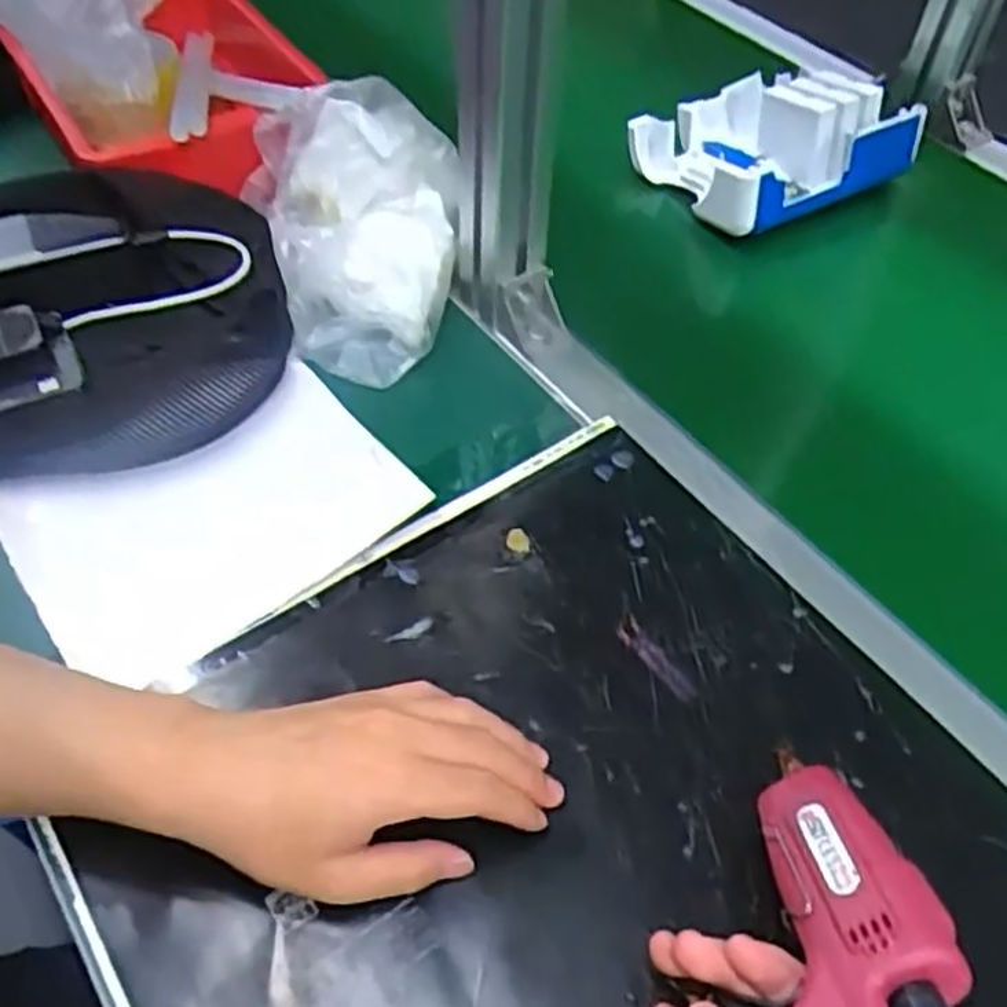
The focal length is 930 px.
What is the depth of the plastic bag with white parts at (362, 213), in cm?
59.8
